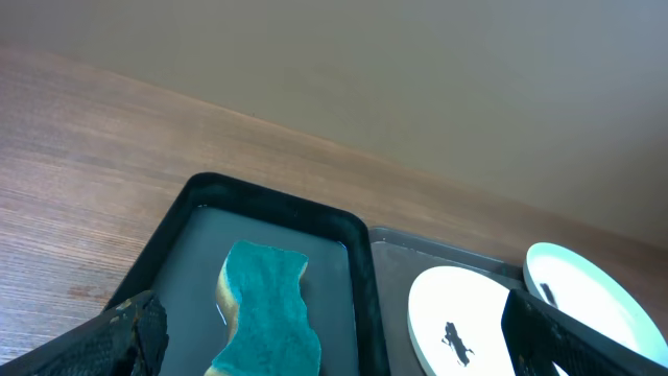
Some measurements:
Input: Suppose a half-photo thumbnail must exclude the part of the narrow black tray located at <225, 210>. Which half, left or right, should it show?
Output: Right
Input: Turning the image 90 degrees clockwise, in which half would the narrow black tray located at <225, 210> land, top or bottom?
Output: Top
